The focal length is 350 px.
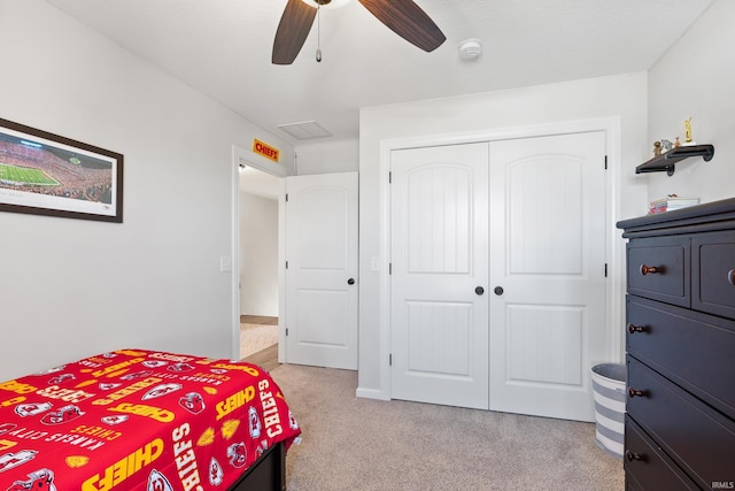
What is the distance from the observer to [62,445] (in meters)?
0.97

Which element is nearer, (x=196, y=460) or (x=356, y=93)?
(x=196, y=460)

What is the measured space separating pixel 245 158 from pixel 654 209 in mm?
2979

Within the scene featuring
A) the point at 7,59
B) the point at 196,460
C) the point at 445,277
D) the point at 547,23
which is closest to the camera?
the point at 196,460

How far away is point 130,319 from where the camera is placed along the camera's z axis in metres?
2.07

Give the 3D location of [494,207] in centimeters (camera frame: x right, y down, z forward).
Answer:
(95, -29, 264)

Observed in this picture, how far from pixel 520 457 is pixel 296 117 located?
120 inches

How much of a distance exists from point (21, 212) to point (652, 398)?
2.55 metres

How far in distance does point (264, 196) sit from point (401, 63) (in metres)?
5.11

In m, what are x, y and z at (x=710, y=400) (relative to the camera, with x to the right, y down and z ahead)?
(0.83, 0.38, 0.85)

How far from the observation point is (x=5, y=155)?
59.7 inches

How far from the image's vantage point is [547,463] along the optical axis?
6.47 ft

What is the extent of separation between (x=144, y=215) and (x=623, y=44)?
9.91 ft

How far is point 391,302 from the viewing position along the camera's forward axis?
2887 mm

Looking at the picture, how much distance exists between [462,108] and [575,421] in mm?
2421

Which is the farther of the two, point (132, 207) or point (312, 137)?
point (312, 137)

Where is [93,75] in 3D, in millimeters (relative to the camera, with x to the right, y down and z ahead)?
(-1478, -917, 1896)

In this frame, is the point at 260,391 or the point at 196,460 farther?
the point at 260,391

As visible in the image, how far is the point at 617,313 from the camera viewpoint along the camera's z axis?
7.88 ft

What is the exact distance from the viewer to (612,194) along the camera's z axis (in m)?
2.41

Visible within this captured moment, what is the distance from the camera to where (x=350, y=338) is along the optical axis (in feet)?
12.0

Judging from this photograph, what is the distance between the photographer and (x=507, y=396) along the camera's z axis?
262 cm

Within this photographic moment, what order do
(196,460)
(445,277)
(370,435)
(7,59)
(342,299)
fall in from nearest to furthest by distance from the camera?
(196,460) < (7,59) < (370,435) < (445,277) < (342,299)
